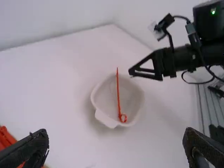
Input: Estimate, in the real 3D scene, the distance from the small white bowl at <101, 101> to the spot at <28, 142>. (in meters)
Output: 0.338 meters.
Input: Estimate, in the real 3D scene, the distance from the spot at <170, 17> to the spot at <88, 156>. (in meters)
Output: 0.341 meters.
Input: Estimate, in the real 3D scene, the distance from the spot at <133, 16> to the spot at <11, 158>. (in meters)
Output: 0.965 meters.
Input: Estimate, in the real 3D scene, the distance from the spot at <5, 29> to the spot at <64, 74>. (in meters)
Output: 0.197 meters.
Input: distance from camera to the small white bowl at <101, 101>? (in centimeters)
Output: 41.1 centimeters.
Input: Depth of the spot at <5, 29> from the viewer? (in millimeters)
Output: 388 millimeters.
